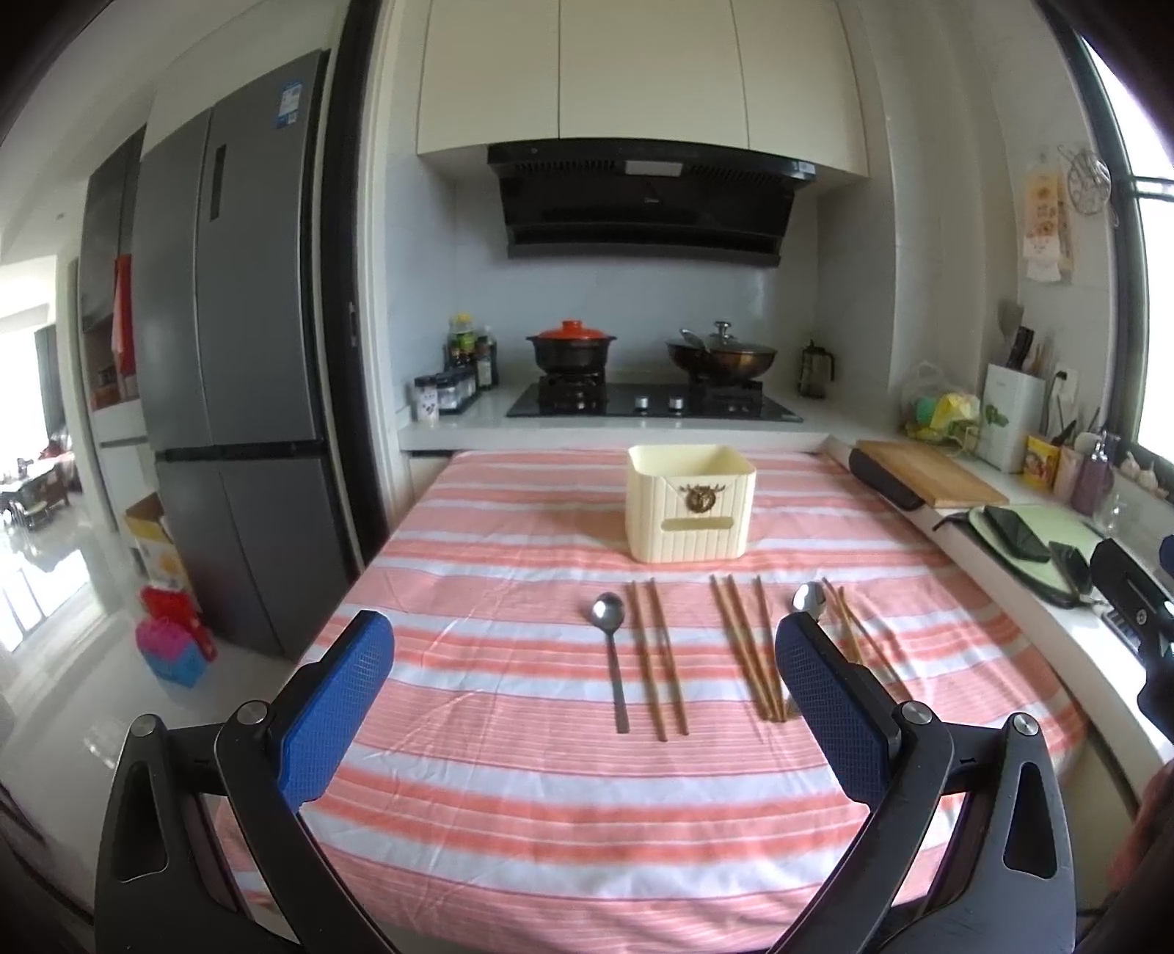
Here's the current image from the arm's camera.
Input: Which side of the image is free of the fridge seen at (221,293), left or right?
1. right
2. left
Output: 1. right
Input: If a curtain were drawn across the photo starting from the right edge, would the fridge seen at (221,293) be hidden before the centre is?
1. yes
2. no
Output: 2. no
